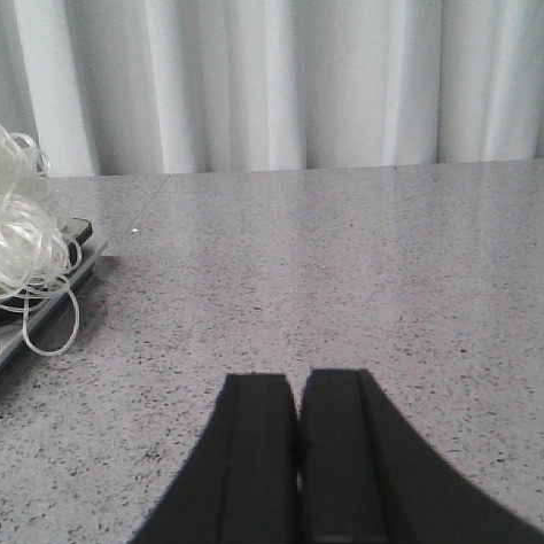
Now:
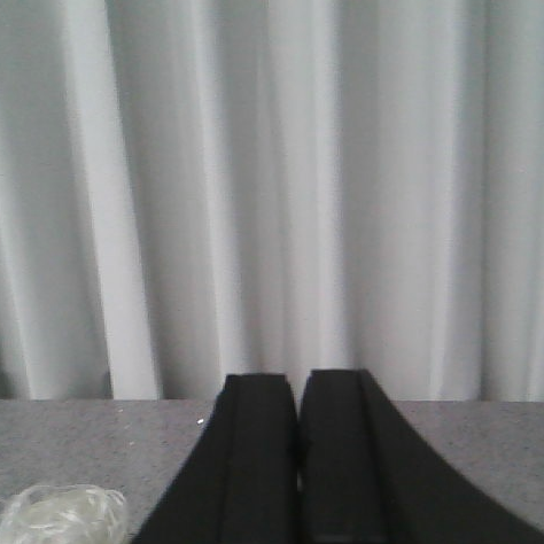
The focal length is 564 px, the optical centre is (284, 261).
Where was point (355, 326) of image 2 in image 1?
[304, 93]
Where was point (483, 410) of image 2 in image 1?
[438, 171]
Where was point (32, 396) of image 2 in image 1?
out of view
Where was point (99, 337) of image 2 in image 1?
[26, 124]
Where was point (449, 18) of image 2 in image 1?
out of view
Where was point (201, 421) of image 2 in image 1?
[142, 191]
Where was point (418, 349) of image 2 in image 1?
[371, 117]
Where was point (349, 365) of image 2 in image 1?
[299, 138]
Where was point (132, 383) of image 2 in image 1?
[66, 167]
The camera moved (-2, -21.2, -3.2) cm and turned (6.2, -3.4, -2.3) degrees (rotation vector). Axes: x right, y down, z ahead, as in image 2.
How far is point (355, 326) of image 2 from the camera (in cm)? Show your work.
Match in image 1: (304, 93)
Lens distortion: small
With the camera's turn undone = (304, 93) rotated by (-6.2, 3.4, 2.3) degrees = (342, 159)
Shift in y = 159 - 326 = -167 px
Pixels from centre = 159 - 261 = -102 px
Depth = (focal length · move down - pixels from centre · move ahead) / shift = (564 · (-21.2) - (-102) · (-3.2)) / (-167) = (-11956.8 - 326.4) / (-167) = -12283.2 / (-167) = 73.6 cm
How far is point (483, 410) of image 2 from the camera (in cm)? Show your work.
Match in image 1: (438, 171)
Lens distortion: small
With the camera's turn undone = (438, 171) rotated by (-6.2, 3.4, 2.3) degrees = (475, 239)
Shift in y = 239 - 410 = -171 px
Pixels from centre = 239 - 261 = -22 px
Depth = (focal length · move down - pixels from centre · move ahead) / shift = (564 · (-21.2) - (-22) · (-3.2)) / (-171) = (-11956.8 - 70.4) / (-171) = -12027.2 / (-171) = 70.3 cm
